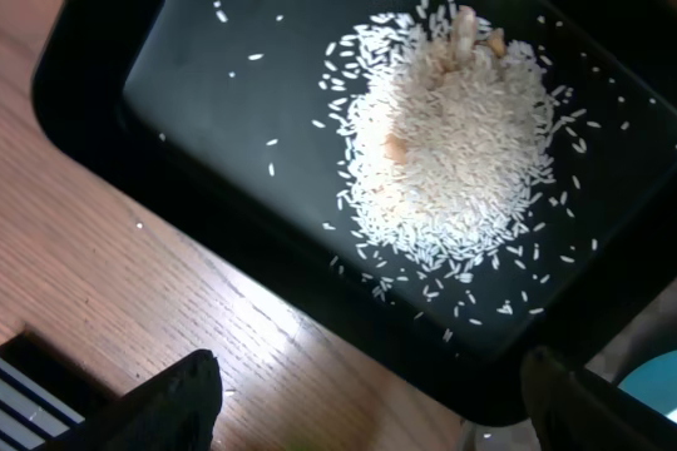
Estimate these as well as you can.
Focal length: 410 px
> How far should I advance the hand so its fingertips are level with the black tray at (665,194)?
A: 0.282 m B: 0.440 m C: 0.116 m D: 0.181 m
C
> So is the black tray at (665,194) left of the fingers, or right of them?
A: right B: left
A
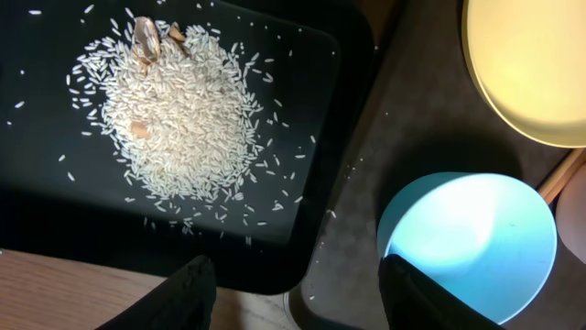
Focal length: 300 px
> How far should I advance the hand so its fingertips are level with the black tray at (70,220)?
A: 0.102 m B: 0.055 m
A
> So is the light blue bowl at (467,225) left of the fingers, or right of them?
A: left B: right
B
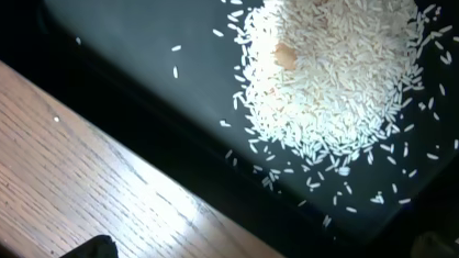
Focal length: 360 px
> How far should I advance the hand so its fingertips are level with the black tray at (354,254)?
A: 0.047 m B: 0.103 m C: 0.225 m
B
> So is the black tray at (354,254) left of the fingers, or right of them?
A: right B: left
A
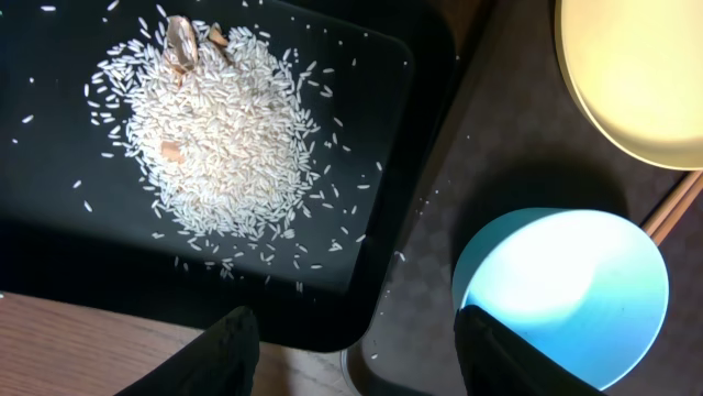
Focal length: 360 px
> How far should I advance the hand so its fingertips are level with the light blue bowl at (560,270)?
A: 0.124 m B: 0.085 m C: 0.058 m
A
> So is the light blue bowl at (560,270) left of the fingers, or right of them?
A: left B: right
B
